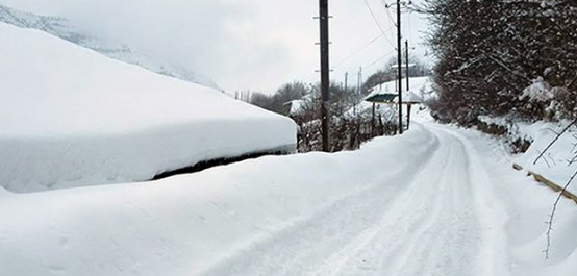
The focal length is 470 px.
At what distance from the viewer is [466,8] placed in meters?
15.1

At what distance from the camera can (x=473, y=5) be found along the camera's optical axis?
48.3 feet

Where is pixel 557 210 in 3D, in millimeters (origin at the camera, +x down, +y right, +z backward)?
(958, 3540, -5990)

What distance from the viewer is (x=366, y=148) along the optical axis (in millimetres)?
14469

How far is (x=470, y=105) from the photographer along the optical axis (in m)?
23.4

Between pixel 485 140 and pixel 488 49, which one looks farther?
pixel 485 140

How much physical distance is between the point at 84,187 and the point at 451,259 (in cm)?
396

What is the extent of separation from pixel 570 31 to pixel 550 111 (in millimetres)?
3306

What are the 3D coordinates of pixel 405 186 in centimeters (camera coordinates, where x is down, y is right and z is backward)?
(109, 261, -1029)

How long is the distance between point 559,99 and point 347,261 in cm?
422

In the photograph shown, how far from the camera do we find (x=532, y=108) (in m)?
14.7

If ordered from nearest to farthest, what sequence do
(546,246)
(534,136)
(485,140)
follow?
(546,246)
(534,136)
(485,140)

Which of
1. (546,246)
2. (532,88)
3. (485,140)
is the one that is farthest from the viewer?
(485,140)

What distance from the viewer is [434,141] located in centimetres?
2793

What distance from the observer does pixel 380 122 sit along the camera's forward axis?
92.2 feet

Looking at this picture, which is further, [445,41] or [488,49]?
[445,41]

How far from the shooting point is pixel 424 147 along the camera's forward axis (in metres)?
21.5

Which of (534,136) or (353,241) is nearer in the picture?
(353,241)

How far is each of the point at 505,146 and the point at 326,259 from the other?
1559 centimetres

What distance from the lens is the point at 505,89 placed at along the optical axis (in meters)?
15.8

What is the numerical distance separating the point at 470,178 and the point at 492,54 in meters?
4.96

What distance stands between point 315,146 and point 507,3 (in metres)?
9.01

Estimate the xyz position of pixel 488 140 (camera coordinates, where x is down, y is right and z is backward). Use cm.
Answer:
(12, 1135, -2601)
